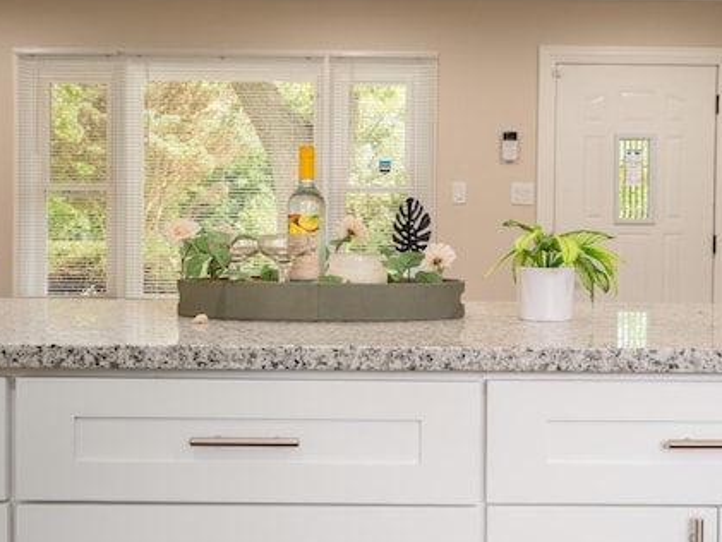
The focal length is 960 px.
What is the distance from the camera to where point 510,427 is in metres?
1.25

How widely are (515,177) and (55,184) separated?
8.67ft

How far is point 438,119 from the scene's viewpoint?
540 centimetres

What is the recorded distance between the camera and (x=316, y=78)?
5.49 meters

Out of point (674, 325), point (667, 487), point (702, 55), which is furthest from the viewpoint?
point (702, 55)

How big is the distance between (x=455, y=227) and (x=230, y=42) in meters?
1.65

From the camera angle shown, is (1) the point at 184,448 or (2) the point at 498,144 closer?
(1) the point at 184,448

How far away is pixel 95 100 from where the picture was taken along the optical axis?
219 inches

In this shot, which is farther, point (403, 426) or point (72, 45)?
point (72, 45)

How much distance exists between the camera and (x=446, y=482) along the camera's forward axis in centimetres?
126

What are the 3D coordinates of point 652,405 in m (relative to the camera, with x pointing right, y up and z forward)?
(0.38, -0.18, 1.25)

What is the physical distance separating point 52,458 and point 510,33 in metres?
4.56

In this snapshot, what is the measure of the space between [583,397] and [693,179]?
177 inches

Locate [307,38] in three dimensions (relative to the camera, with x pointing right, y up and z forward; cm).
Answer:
(-30, 132, 544)

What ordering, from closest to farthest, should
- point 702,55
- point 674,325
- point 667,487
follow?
point 667,487
point 674,325
point 702,55

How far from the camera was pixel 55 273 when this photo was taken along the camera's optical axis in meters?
5.63

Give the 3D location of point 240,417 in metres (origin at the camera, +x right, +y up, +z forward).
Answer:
(-0.16, -0.19, 1.27)

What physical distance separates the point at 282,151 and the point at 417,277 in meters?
3.93

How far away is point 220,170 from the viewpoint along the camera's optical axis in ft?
18.2

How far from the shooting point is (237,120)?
5.54 meters

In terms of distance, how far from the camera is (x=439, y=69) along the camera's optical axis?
17.7 ft

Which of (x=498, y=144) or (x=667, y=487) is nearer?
(x=667, y=487)

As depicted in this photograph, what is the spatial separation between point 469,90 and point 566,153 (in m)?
0.66
